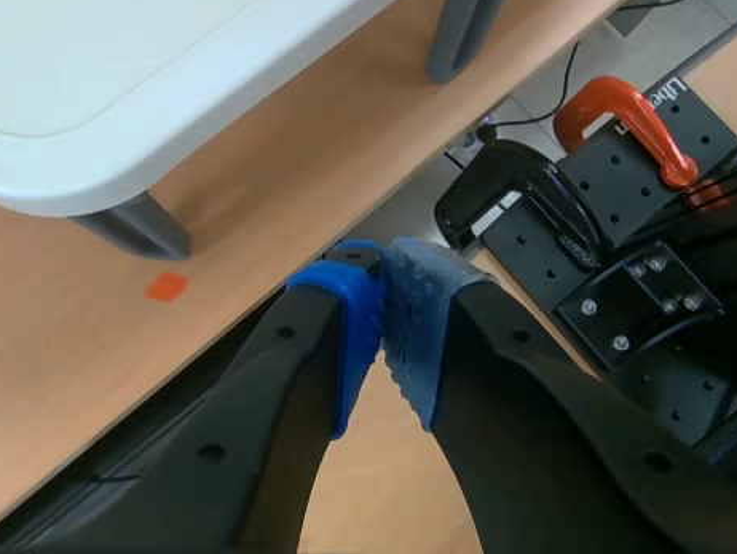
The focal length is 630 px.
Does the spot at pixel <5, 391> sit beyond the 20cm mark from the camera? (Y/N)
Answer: Y
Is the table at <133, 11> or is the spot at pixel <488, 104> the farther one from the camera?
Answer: That's the spot at pixel <488, 104>.
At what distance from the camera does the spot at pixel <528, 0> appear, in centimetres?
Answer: Looks like 48cm.
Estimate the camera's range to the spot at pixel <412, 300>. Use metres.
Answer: Looks like 0.12m.
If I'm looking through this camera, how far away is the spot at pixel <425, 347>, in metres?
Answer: 0.12m from the camera.
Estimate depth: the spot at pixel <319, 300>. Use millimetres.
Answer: About 105mm from the camera.
